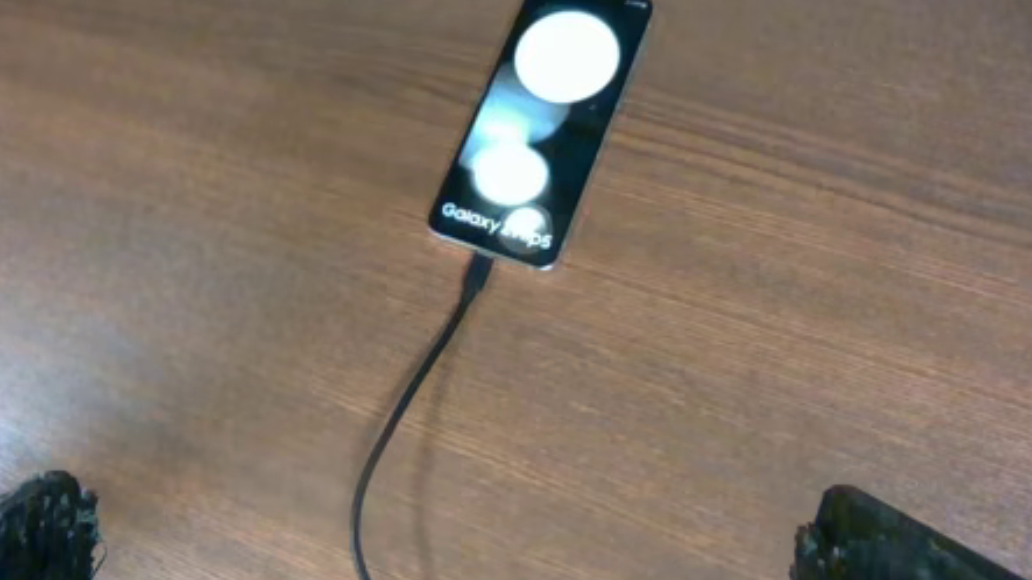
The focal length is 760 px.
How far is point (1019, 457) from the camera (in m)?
0.316
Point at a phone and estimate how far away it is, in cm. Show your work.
Location: (511, 194)
Opposite edges: (483, 93), (603, 139)
Apparent size = √((603 − 483)² + (139 − 93)²) = 129 px
Actual size ≈ 7.1 cm
Depth = focal length × actual size ÷ apparent size = 760 × 7.1 ÷ 129 = 41.8 cm
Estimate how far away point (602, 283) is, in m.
0.374
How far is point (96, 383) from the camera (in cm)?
40.5
